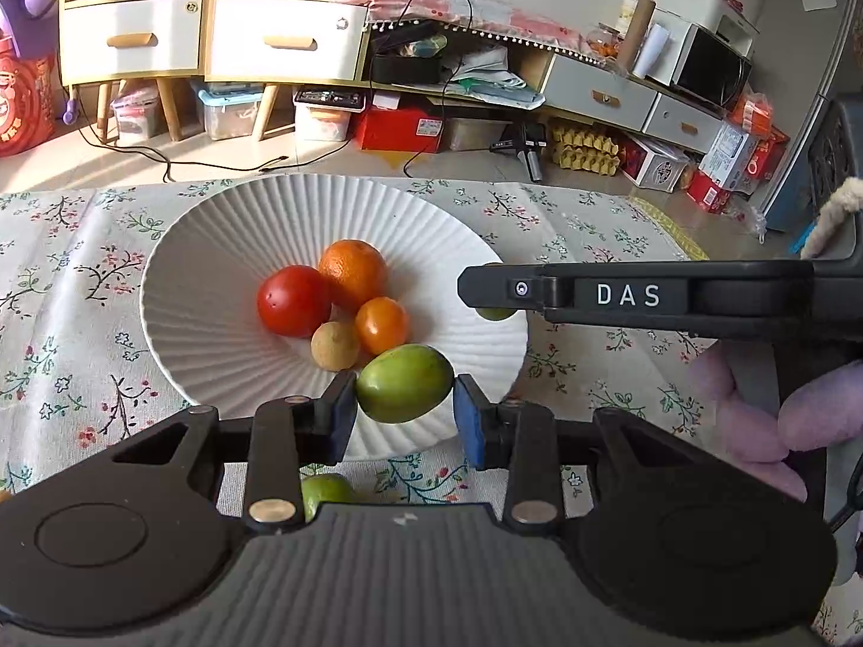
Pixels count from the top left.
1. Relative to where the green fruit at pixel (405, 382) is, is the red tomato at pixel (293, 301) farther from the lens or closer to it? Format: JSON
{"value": "farther"}
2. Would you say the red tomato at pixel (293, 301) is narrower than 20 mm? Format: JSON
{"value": false}
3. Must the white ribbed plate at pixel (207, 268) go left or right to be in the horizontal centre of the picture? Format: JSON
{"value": "right"}
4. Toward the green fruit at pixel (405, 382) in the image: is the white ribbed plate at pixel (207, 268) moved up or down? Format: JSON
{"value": "down"}
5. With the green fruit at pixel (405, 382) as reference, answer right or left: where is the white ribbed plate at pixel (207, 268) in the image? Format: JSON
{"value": "left"}
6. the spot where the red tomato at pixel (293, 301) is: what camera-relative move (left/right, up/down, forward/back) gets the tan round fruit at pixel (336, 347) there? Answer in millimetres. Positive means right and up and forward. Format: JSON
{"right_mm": -23, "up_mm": 22, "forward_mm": 5}
